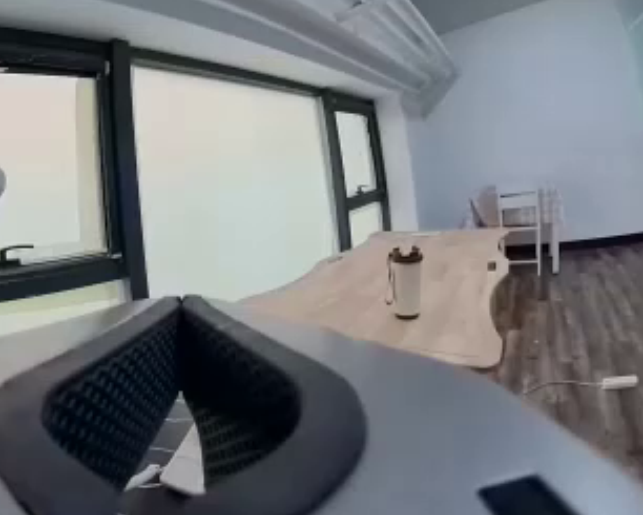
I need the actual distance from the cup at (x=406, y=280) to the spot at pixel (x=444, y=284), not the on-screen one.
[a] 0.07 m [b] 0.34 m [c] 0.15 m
[b]
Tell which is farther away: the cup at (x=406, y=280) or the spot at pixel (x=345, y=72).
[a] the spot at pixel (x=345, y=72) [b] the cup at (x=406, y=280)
[a]
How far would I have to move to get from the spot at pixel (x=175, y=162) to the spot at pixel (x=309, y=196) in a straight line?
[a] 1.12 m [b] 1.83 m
[a]
